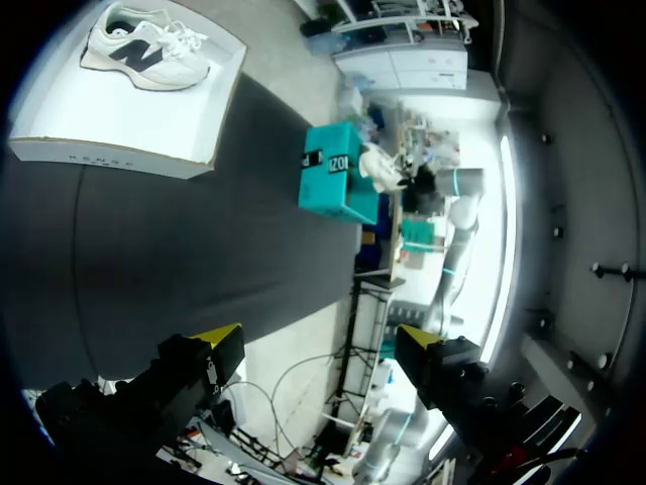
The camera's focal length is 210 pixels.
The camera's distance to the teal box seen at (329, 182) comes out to 0.61 m.
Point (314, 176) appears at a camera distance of 0.64 m.
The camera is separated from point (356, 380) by 3.49 m.
